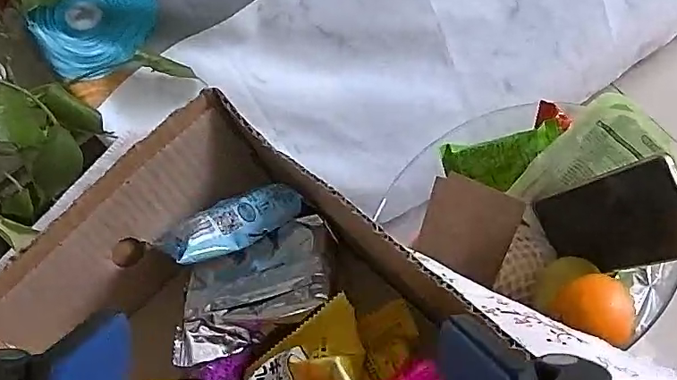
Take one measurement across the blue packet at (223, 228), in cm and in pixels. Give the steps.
Actual size ≈ 7.2 cm
Endpoints: (169, 256), (297, 192)
Size in the image = √((297 − 169)² + (256 − 192)²) = 143 px
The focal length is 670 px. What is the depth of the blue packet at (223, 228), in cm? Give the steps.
Depth = focal length × actual size / size in the image = 670 × 7.2 / 143 = 33.7 cm
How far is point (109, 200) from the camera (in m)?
0.36
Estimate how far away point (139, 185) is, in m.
0.36
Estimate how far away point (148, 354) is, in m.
0.36
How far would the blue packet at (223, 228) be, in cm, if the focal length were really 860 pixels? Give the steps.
Depth = focal length × actual size / size in the image = 860 × 7.2 / 143 = 43.3 cm
